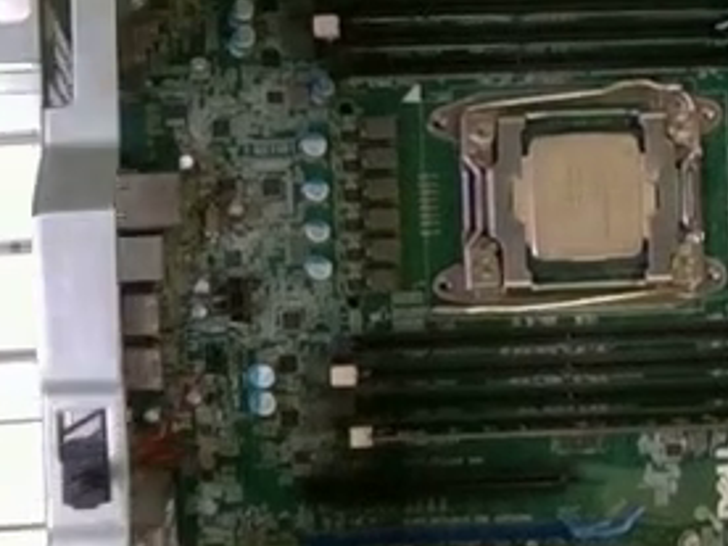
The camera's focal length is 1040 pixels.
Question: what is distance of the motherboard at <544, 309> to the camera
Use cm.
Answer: 37.3 centimeters

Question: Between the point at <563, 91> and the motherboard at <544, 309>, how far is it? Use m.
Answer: 0.076 meters

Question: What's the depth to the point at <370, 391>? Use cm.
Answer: 35.5 centimeters

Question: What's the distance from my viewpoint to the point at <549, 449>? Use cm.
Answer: 37.1 centimeters

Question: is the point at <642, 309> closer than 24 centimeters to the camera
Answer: No

